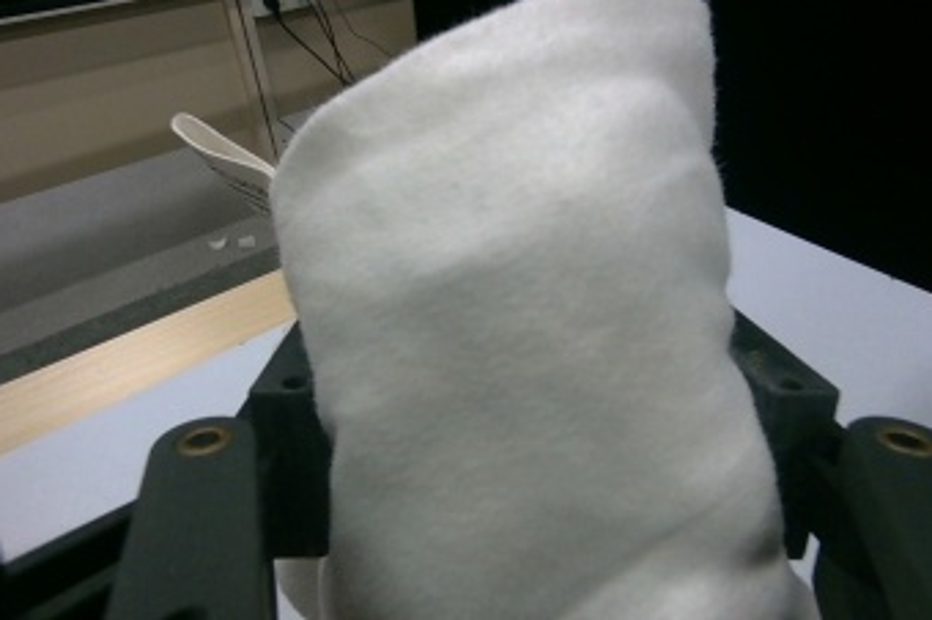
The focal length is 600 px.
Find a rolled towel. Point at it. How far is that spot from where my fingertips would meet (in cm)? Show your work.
Where the fingertips would meet: at (515, 331), depth ≈ 11.4 cm
Rolled towel: at (516, 333), depth ≈ 5.9 cm
Ahead = object depth - fingertip depth = 5.9 - 11.4 = -5.5 cm
Right of the fingertips ≈ -0.5 cm
Down from the fingertips ≈ -0.3 cm
Total distance = √(ahead² + right² + down²) = √((-5.5)² + (-0.5)² + (-0.3)²) = 5.5 cm
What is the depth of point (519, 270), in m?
0.06
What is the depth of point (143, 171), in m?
1.67
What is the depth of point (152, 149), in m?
1.56
